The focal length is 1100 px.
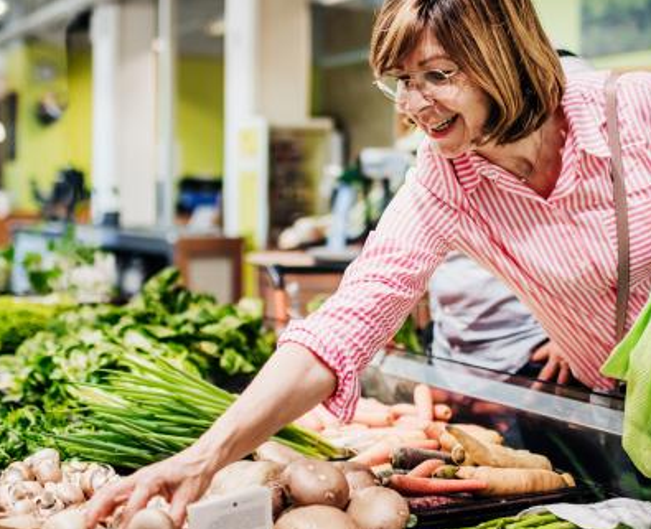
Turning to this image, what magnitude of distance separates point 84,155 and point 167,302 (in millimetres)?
14454

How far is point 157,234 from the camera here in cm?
971

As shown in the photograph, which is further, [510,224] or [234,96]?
[234,96]

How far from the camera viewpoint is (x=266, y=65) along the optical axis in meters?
10.7

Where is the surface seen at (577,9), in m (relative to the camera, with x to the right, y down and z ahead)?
(1.63, -1.65, 7.09)

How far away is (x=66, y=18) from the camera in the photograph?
54.6 ft

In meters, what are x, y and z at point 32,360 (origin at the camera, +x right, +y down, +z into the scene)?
(-0.78, 0.25, 2.95)

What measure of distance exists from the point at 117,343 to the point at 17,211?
13.9 m

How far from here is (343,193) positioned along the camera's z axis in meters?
7.23

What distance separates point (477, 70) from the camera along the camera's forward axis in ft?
5.67

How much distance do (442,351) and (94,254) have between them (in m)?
2.04

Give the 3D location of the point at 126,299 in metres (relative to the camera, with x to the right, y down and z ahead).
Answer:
(-0.87, 0.15, 4.80)

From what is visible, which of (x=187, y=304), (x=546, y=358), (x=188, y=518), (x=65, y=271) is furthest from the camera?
(x=65, y=271)

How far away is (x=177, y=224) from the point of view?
12.7 m

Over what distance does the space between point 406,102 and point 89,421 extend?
86 centimetres

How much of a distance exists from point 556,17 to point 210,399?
5707 mm

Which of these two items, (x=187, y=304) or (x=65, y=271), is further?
(x=65, y=271)

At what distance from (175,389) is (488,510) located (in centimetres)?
71

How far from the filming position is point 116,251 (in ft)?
34.2

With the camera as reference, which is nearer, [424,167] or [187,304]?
[424,167]

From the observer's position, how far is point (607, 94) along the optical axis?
1.95 meters

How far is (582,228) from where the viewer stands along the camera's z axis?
6.34 ft

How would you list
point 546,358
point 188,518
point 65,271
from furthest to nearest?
point 65,271, point 546,358, point 188,518
